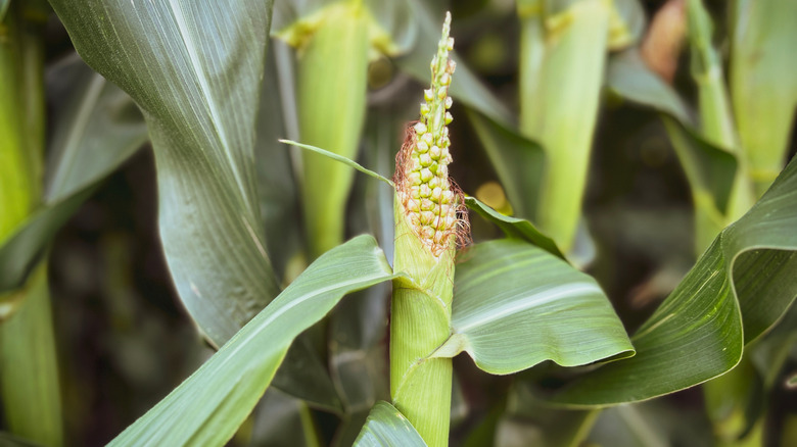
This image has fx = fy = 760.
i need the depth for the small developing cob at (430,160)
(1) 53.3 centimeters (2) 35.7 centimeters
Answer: 2
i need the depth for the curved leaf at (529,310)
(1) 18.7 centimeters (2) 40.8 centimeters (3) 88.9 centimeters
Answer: 2
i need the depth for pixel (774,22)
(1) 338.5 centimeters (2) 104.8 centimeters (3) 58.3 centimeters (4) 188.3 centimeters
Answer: 3
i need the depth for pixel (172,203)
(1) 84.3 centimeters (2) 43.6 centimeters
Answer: 2
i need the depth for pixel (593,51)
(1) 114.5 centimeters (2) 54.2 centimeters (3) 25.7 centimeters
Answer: 2
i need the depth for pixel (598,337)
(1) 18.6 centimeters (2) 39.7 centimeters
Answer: 2
